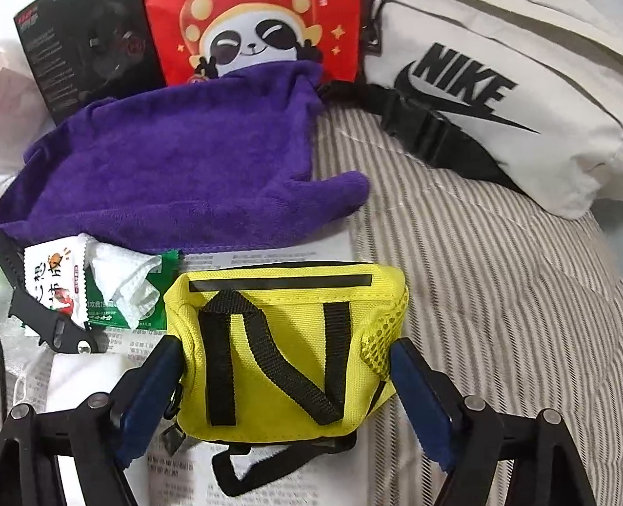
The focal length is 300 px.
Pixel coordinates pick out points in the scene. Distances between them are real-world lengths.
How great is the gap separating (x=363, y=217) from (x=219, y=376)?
0.140 meters

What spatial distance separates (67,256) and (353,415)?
18.7cm

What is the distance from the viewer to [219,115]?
0.281 m

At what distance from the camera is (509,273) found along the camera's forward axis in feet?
0.558

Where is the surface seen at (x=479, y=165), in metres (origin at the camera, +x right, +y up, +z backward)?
(0.146, 0.075, -0.221)

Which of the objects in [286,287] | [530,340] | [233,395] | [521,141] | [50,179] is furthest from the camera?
[50,179]

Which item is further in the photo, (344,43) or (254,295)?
(344,43)

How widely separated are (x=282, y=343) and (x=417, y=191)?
165mm

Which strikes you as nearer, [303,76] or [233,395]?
[233,395]

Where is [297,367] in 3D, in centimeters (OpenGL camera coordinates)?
(-0.5, -4.2, -10.3)

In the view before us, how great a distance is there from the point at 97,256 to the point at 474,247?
24.6 cm

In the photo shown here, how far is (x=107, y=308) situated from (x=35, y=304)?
2.42 inches

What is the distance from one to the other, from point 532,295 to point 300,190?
166mm

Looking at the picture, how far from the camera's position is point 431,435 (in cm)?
6.9

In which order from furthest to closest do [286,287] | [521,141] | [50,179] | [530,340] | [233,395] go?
[50,179] → [521,141] → [530,340] → [286,287] → [233,395]

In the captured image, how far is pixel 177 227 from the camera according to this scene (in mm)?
163

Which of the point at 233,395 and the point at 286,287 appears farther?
the point at 286,287

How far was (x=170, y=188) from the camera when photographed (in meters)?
0.215

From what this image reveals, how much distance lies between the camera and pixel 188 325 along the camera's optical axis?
0.100 meters

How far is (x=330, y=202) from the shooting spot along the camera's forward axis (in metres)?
0.161

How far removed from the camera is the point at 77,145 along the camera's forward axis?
0.913 ft

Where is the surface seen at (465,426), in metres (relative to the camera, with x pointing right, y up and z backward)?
(0.042, -0.046, -0.063)

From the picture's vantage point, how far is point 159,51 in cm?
25.4
